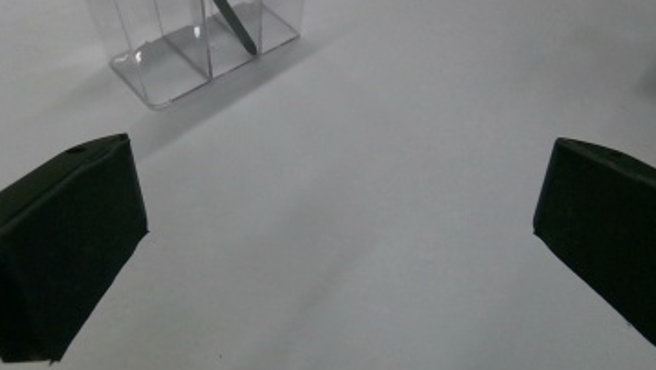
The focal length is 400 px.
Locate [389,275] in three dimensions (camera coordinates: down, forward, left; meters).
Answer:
(0.047, 0.206, -0.031)

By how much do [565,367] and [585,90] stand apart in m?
0.220

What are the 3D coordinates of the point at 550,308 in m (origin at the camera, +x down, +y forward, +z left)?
(0.065, 0.209, -0.116)

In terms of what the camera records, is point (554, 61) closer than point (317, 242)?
No

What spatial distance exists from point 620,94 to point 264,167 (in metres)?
0.288

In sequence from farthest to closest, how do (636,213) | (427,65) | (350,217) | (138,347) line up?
(427,65) > (350,217) > (138,347) > (636,213)

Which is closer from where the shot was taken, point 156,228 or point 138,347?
point 138,347

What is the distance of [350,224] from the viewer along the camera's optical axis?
220 mm

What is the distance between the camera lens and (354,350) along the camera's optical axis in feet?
0.600

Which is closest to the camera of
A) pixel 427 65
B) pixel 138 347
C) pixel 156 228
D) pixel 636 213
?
pixel 636 213

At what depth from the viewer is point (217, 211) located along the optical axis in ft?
0.695

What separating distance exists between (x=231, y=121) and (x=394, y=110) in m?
0.109

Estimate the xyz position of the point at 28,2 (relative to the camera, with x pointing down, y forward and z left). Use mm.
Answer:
(-132, 281, 218)

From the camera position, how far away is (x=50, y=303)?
6.0 cm

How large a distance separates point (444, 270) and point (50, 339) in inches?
7.32

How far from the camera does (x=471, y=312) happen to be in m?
0.201

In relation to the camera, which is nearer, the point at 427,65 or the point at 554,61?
the point at 427,65

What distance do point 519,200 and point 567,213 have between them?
17.6cm

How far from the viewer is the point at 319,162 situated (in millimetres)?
240

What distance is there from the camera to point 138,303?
0.180 meters

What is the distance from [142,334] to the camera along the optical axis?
17.3cm

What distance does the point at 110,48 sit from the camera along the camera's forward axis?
0.230m

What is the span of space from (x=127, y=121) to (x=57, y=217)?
196mm
